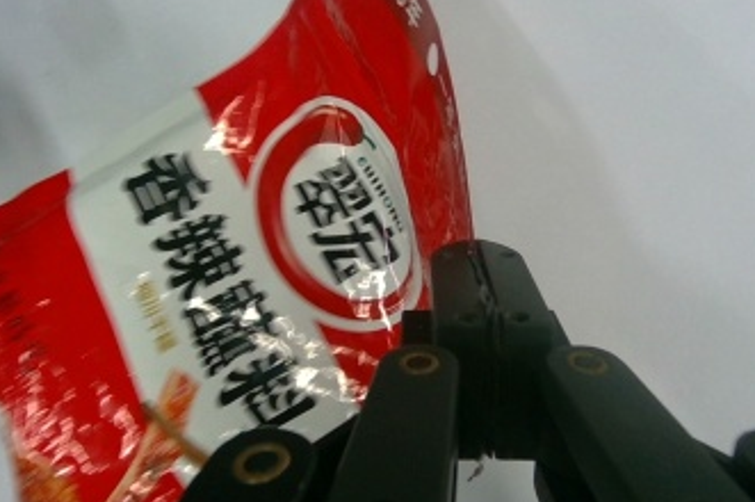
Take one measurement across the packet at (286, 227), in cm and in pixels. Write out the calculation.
Real size ≈ 17.7 cm
Edge pixels: (2, 422), (454, 113)
Size in pixels = sqrt((454 - 2)^2 + (422 - 113)^2) = 548 px
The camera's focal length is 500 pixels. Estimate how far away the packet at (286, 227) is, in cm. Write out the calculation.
Depth = focal length * real size / size in pixels = 500 * 17.7 / 548 = 16.1 cm
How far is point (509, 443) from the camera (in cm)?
8.2
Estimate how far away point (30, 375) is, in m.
0.161
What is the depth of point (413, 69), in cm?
16.7
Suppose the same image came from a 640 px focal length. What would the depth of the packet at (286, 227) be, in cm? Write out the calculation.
Depth = focal length * real size / size in pixels = 640 * 17.7 / 548 = 20.7 cm
